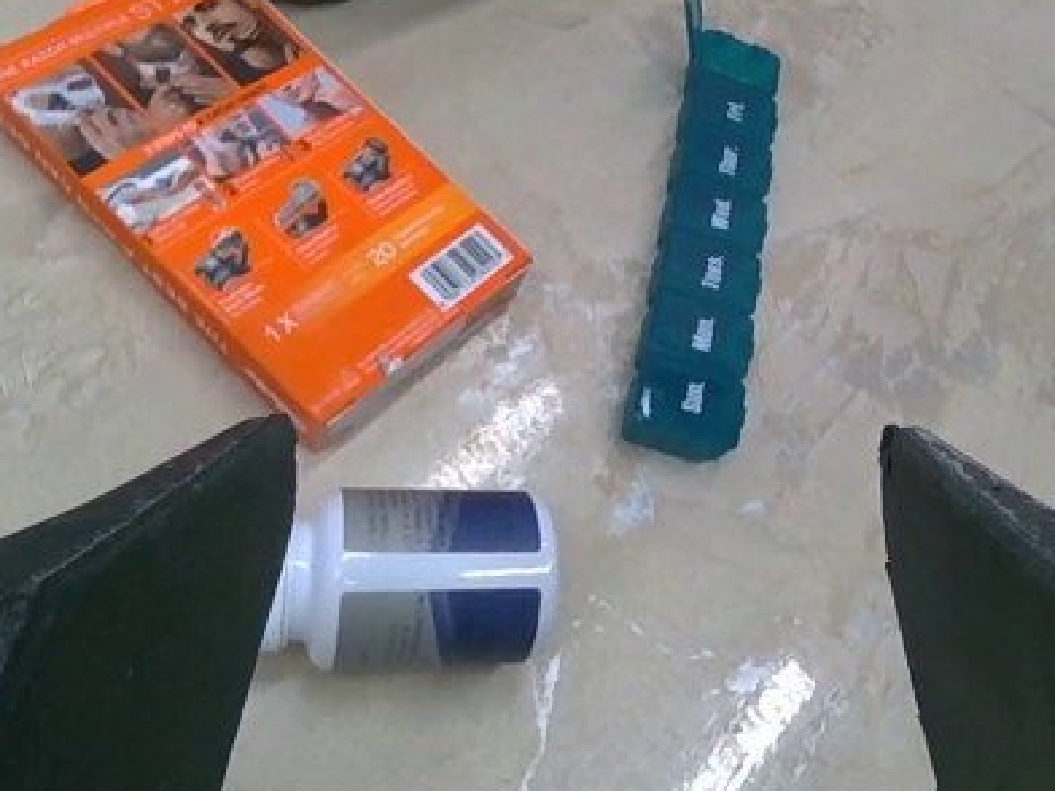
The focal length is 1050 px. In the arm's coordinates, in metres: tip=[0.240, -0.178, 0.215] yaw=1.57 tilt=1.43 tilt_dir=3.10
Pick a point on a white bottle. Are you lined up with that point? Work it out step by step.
White bottle: at (418, 579)
Going straight down, the gripper lands at: (405, 721)
Offset right in the image ~ -0.006 m
Offset up in the image ~ 0.027 m
Image right, in the arm's axes = (cos(yaw), sin(yaw)) = (cos(1.57), sin(1.57)) = (0.001, 1.000)
Image up, in the arm's axes = (-sin(yaw), cos(yaw)) = (-1.000, 0.001)
Move = offset right * image right + offset up * image up = -0.006 * (0.001, 1.000) + 0.027 * (-1.000, 0.001) = (-0.027, -0.006) m
Target = tip + move = (0.240, -0.178) + (-0.027, -0.006) = (0.213, -0.184) m
Distance to move = sqrt((-0.027)**2 + (-0.006)**2) = 0.028 m
Lined up (within 0.02 m)? 0.028 >= 0.02, so no
